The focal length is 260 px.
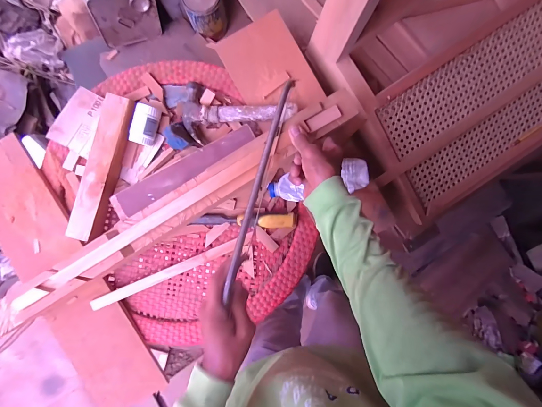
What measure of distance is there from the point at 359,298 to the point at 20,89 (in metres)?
1.433

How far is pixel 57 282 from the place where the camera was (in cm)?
44.2

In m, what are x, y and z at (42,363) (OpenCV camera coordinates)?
(-1.023, 0.715, 1.183)

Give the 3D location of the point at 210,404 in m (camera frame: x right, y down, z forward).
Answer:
(-0.078, 0.260, 0.342)

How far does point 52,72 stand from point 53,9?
0.910 feet

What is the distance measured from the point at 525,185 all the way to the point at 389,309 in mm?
1691

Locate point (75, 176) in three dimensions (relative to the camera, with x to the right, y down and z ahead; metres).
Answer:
(-0.417, -0.058, 0.565)

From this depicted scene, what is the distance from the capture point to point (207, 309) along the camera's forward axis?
1.126ft

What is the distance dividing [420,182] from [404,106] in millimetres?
168

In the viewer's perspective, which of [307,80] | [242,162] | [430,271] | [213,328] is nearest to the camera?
[213,328]

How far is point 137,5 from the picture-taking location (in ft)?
3.376

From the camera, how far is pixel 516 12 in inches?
21.44

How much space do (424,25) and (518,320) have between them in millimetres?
1913

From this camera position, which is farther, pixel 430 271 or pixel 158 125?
pixel 430 271

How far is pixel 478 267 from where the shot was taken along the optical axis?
1.508 meters

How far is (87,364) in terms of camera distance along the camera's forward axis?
22.49 inches

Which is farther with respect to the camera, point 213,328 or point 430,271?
point 430,271

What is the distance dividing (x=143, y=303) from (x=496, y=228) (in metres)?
1.942

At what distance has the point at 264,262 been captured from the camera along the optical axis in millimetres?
575

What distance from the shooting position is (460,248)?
1466 mm

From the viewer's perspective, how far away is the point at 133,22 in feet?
3.573

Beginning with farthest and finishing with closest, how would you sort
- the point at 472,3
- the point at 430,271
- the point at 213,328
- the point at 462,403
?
1. the point at 430,271
2. the point at 472,3
3. the point at 213,328
4. the point at 462,403

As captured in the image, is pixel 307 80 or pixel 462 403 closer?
pixel 462 403
